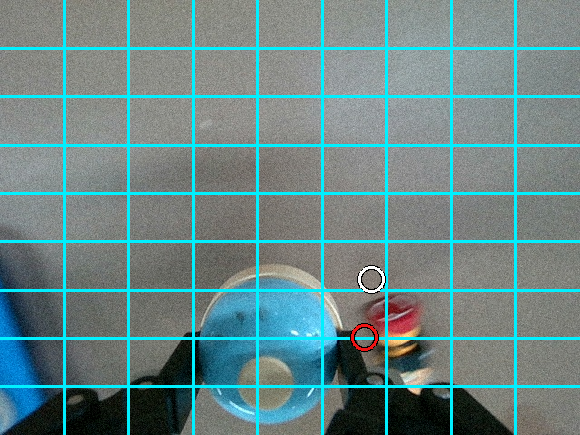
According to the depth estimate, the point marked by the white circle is 28.8 cm from the camera.
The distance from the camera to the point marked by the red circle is 30.0 cm.
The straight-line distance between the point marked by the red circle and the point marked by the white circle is 5.3 cm.
